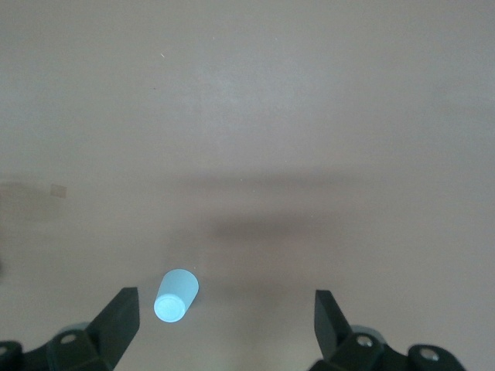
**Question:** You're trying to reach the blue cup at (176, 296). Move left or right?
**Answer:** left

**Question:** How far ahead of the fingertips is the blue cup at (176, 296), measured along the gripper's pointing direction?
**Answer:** ~349 mm

